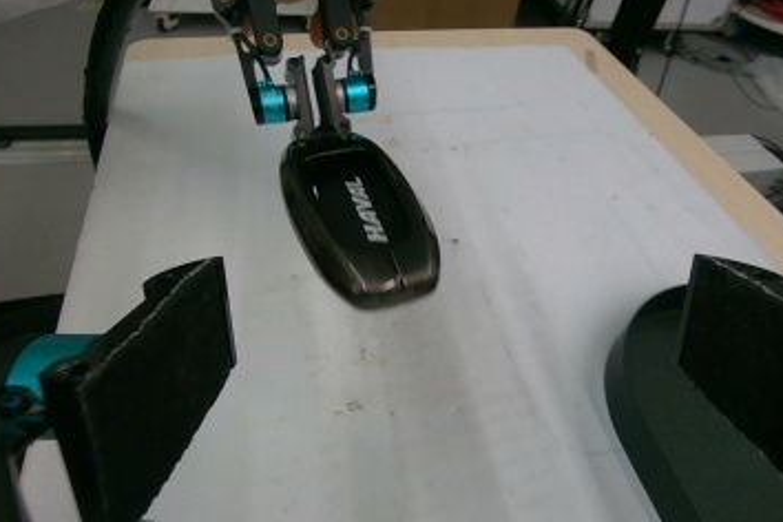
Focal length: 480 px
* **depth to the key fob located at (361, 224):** 0.150 meters
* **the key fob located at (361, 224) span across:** 0.040 meters
